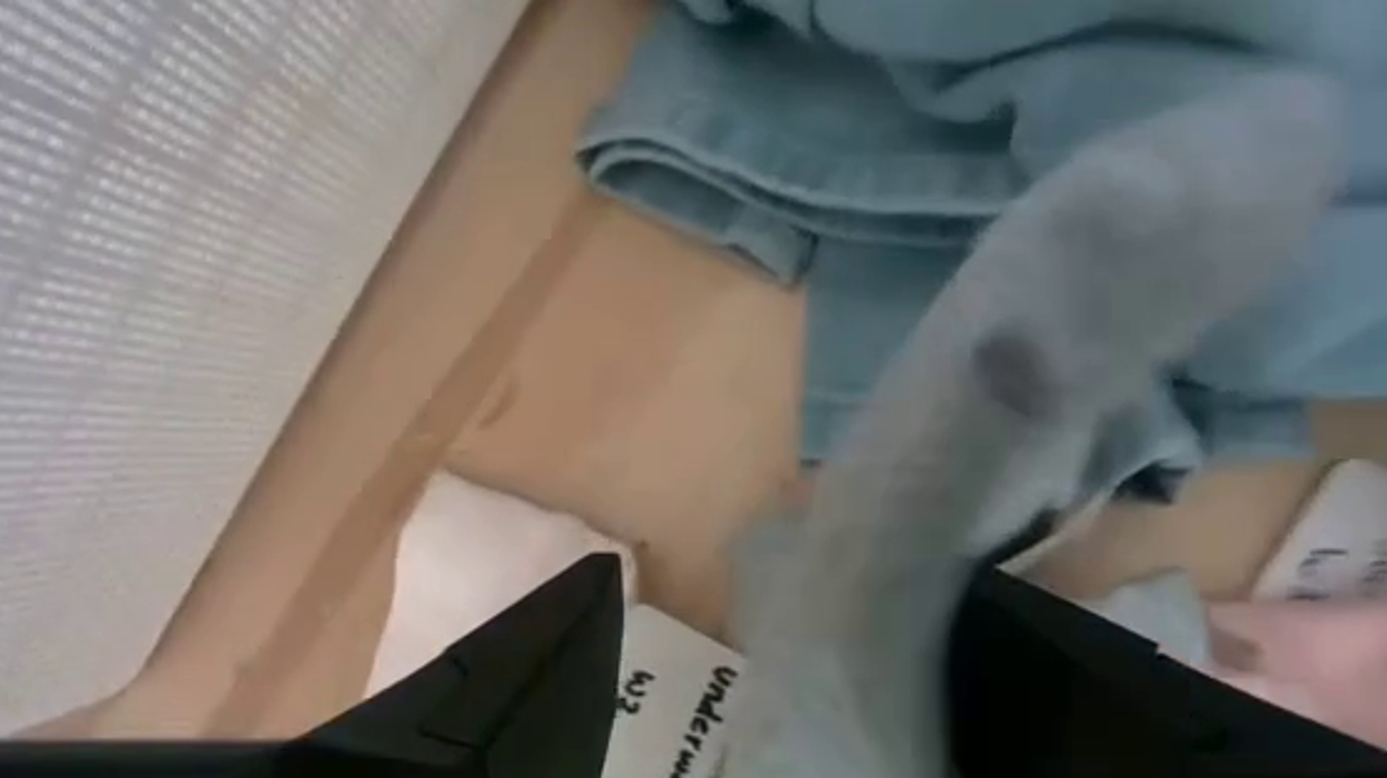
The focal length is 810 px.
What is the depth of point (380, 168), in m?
0.206
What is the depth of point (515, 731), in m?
0.065
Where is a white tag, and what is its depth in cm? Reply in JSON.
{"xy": [1378, 539], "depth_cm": 18.2}
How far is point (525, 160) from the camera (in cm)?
24.3
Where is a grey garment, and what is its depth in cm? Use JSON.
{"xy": [829, 128], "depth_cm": 19.6}
